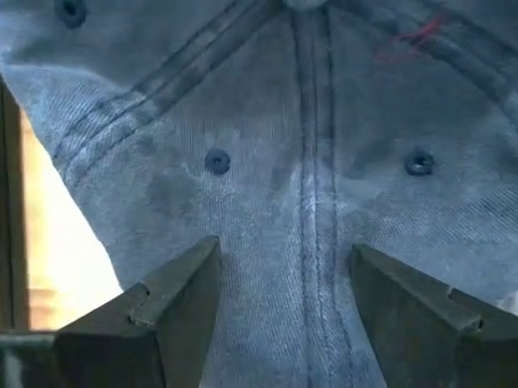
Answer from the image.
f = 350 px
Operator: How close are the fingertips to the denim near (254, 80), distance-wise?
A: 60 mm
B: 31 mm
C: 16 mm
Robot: A
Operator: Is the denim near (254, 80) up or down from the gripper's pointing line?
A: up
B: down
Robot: A
